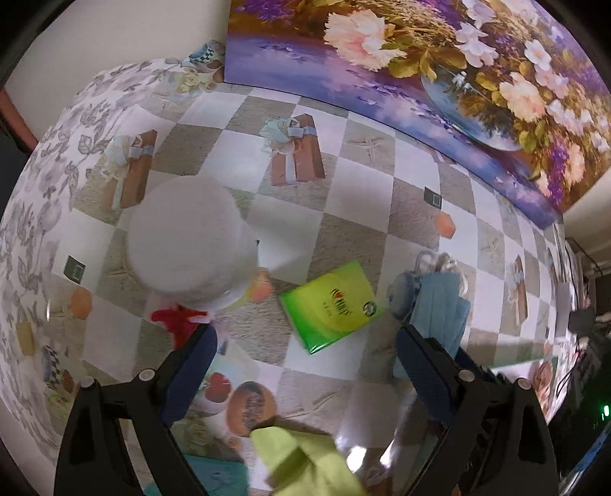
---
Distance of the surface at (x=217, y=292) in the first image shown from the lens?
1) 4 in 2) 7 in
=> 1)
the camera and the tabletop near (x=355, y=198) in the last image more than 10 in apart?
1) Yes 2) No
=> 2)
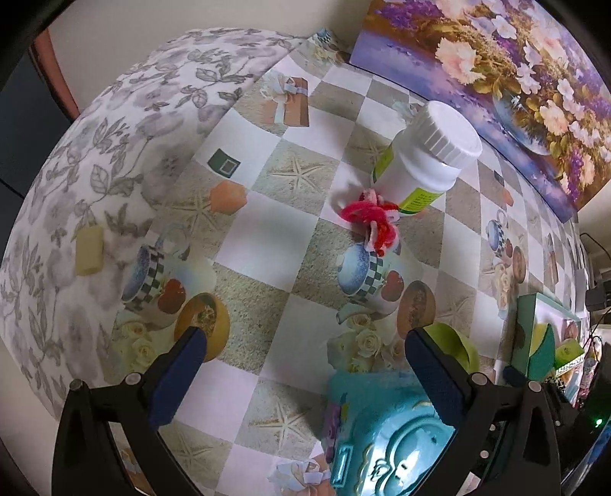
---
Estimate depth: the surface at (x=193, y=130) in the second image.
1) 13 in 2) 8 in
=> 2)
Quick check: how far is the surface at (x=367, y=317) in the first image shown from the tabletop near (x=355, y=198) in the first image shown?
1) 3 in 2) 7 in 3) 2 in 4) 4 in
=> 4)
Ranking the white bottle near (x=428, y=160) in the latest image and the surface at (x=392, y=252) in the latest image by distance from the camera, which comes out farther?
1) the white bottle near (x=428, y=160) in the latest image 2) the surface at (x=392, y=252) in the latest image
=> 2)
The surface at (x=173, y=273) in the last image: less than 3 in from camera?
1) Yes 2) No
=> 2)
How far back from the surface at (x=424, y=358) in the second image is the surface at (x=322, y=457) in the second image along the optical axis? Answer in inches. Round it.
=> 2 in
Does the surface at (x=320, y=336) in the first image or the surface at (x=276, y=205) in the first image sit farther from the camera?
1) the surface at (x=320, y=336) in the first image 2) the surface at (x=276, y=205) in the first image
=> 2)
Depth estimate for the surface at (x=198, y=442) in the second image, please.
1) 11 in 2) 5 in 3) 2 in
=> 2)
